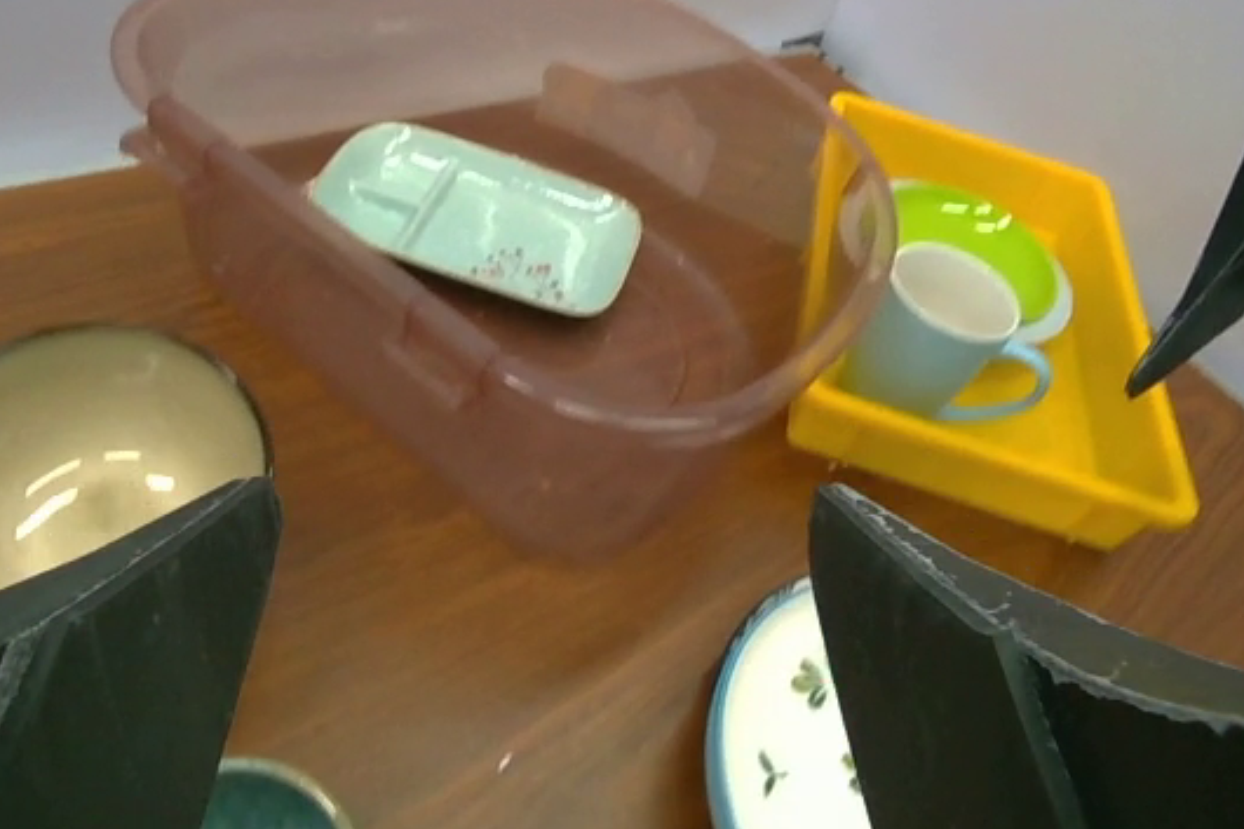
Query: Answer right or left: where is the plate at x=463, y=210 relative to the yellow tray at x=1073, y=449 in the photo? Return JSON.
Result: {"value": "left"}
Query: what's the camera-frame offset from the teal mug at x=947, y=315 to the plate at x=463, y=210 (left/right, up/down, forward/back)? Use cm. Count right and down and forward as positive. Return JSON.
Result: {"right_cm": -30.4, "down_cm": -7.9, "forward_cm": 10.0}
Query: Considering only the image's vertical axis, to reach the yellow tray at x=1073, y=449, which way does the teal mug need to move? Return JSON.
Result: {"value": "down"}
